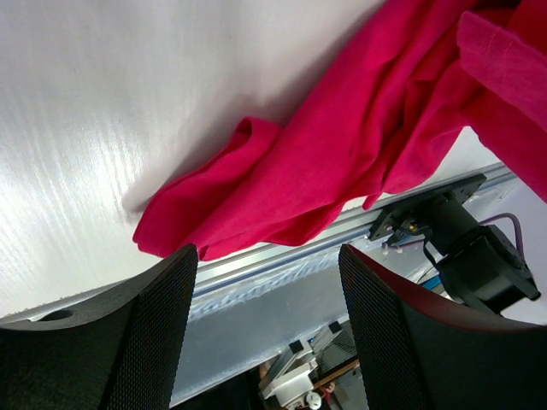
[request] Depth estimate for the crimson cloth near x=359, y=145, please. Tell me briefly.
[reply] About 0.241 metres from the camera.
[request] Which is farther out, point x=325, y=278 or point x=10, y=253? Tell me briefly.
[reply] Looks like point x=325, y=278.
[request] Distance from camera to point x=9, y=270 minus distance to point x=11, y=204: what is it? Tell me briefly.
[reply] Approximately 0.033 metres.
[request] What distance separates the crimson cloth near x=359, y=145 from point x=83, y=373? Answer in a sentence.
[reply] It comes to 0.218 metres.
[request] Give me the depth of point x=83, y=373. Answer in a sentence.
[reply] It's about 0.061 metres away.
